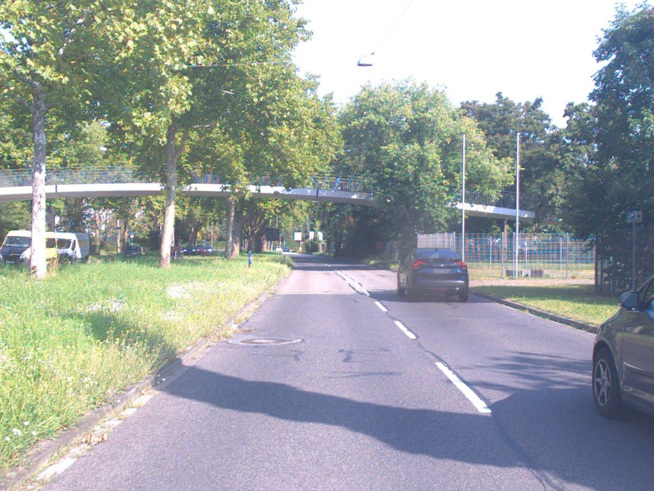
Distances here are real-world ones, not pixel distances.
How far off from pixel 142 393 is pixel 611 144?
56.0 feet

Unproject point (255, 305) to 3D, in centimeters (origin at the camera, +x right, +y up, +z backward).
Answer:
(-182, -147, -1966)

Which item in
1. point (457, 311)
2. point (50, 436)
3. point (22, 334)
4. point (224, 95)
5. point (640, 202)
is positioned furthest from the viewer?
point (224, 95)

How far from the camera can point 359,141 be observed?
5059 cm

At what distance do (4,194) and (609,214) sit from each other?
46.9m

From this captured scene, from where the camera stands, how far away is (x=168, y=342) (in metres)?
9.86

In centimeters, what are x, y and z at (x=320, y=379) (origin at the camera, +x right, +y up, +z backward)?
(-8, -148, -890)

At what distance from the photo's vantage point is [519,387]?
27.9 ft

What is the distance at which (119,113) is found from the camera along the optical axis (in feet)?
80.0

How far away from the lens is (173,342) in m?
10.4

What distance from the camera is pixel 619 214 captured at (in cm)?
2323

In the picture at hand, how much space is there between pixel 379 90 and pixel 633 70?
30.9 meters

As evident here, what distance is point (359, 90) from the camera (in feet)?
173

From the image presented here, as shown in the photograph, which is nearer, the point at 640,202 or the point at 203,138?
the point at 640,202

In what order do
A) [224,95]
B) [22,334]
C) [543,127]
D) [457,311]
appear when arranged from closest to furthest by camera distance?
[22,334]
[457,311]
[224,95]
[543,127]

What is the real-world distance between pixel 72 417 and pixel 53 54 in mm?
14598

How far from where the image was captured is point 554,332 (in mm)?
13757

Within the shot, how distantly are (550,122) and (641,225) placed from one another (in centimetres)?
4286

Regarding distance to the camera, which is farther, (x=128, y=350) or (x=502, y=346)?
(x=502, y=346)

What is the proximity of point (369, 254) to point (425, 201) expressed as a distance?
29149mm

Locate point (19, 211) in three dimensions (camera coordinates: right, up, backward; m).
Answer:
(-26.77, 2.80, -67.44)

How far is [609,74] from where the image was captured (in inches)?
768

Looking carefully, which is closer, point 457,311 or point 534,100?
point 457,311
